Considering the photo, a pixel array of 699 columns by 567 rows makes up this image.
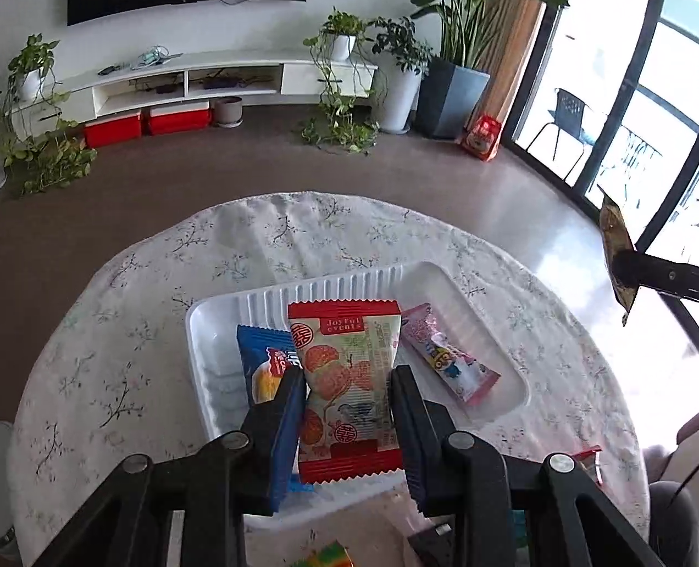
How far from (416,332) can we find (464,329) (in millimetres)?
62

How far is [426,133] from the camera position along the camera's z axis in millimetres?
2228

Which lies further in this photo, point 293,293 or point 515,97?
point 515,97

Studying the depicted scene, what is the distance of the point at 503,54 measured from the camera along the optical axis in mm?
1916

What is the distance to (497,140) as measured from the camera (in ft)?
6.706

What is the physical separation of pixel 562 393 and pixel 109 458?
0.506 m

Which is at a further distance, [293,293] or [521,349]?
[521,349]

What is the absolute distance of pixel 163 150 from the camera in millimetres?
1514

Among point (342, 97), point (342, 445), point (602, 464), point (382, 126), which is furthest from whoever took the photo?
point (382, 126)

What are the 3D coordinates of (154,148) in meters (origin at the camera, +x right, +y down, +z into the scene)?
(-1.053, -0.740, 1.517)

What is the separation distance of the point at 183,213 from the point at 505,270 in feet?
3.808

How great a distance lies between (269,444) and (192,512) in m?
0.026

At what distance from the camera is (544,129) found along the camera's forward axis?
227.9cm

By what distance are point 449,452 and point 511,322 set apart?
41.1 cm

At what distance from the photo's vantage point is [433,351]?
33.2 centimetres

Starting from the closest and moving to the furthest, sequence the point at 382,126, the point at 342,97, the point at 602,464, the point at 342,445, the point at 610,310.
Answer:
the point at 342,445 < the point at 602,464 < the point at 610,310 < the point at 342,97 < the point at 382,126

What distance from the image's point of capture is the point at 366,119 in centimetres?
212.2

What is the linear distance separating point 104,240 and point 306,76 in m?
1.405

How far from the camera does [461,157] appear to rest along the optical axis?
2.068 meters

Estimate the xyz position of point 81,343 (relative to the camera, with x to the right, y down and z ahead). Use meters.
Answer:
(-0.296, 0.064, 0.284)

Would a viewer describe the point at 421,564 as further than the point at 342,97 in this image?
No

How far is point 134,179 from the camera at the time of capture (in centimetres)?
130.3

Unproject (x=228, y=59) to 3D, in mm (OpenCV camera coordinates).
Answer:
(-674, -1271, 1518)
